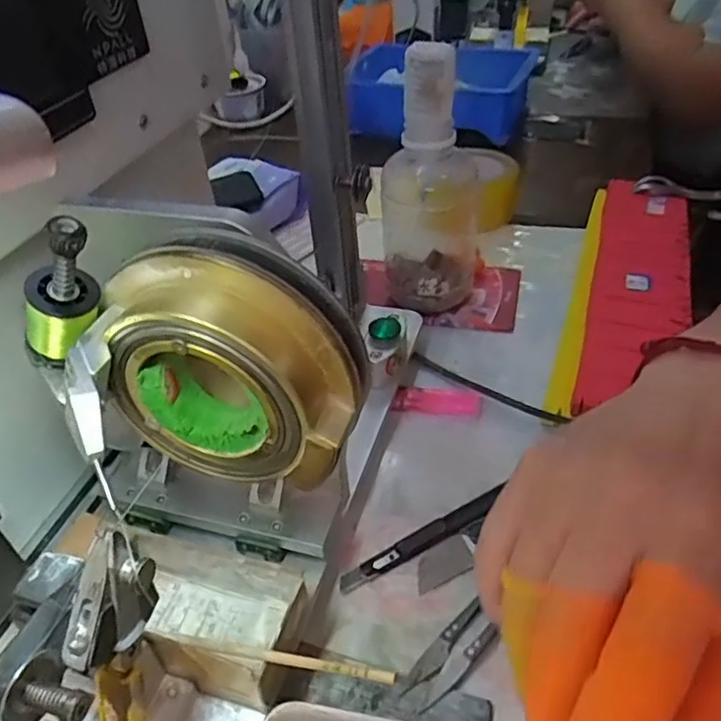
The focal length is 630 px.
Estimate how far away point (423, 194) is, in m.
0.45
